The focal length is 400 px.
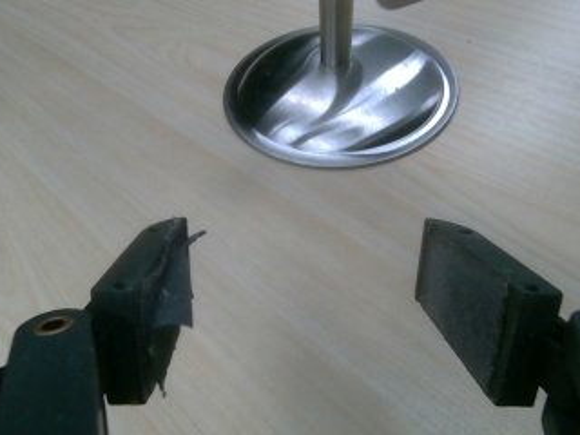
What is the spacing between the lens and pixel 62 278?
0.632 ft

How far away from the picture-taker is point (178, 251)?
8.9cm

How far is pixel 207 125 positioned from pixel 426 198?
0.14 metres

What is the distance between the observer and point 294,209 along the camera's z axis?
206 mm

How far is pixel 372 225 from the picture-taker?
0.20 m

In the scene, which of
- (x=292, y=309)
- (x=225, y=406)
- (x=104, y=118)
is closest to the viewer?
(x=225, y=406)

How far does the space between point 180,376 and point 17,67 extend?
0.30 m

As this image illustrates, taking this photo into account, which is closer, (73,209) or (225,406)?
(225,406)

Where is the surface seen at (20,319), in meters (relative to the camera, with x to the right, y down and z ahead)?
(-0.129, 0.049, 0.181)

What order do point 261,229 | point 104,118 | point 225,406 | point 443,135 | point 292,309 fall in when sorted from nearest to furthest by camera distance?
1. point 225,406
2. point 292,309
3. point 261,229
4. point 443,135
5. point 104,118

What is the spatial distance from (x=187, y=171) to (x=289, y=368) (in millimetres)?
126

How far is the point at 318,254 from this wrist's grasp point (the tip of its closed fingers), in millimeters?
78

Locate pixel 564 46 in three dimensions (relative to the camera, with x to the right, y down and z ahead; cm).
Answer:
(17.8, -11.1, 26.4)

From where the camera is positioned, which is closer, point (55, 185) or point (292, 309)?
point (292, 309)

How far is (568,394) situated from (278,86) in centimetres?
22.6

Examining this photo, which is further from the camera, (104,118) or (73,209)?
(104,118)

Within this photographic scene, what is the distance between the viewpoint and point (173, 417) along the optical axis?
0.498 feet

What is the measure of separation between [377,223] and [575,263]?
0.278 ft

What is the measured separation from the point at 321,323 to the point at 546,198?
4.99 inches

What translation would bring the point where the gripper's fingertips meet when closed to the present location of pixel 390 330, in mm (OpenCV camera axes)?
(39, 41, 53)

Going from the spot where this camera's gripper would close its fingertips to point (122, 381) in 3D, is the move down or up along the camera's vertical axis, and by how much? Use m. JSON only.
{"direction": "down", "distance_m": 0.023}

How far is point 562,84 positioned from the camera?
0.24m

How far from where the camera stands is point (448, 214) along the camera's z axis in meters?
0.20

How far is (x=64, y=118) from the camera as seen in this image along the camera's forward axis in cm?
26.8

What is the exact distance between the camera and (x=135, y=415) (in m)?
0.15

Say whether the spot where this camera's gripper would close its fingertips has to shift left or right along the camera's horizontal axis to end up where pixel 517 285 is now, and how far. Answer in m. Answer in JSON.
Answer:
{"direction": "right", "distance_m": 0.037}

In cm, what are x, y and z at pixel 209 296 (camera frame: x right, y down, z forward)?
(-3.7, 3.6, 18.1)
